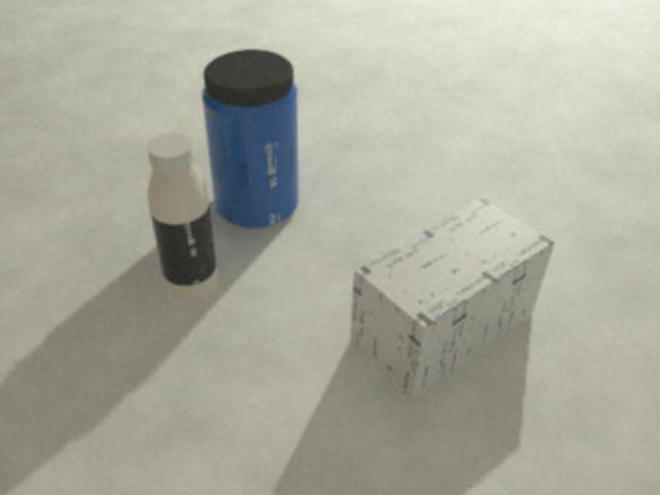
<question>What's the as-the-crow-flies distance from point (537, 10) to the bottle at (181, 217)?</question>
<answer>Approximately 26.5 in.</answer>
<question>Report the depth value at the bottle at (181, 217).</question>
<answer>Approximately 18.0 in.</answer>
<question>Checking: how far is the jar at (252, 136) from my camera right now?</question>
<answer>Approximately 19.9 in.</answer>
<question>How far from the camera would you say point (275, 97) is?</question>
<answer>Approximately 19.5 in.</answer>
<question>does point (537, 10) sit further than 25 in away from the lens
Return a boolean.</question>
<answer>True</answer>
